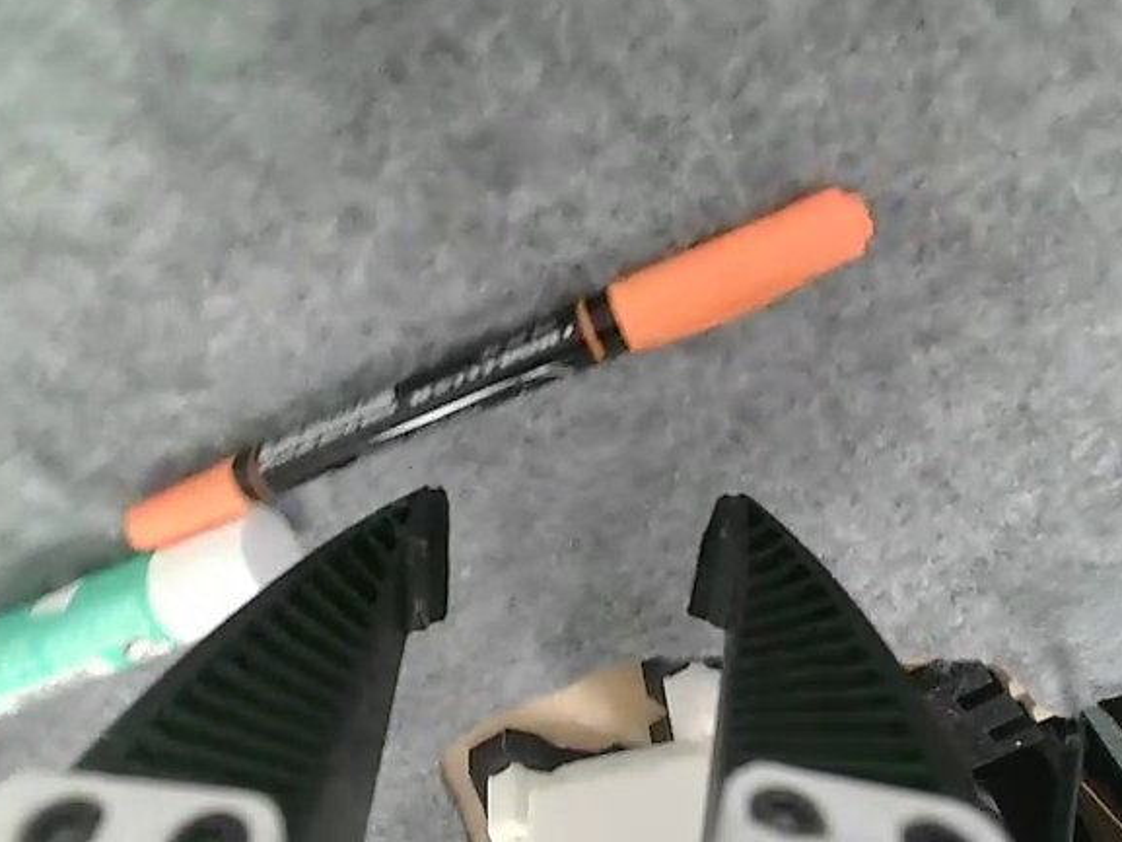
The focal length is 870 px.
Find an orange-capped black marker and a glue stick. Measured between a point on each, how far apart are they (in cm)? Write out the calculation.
Orange-capped black marker: pixel (506, 364), depth ≈ 14.8 cm
Glue stick: pixel (98, 631), depth ≈ 16.4 cm
Offset across the image ≈ 9.1 cm
Depth offset = 16.4 − 14.8 = 1.6 cm
Distance = √(offset across the image² + depth offset²) = √(9.1² + 1.6²) = 9.2 cm
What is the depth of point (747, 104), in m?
0.133
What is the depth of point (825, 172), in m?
0.139
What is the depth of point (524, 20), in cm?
12.6
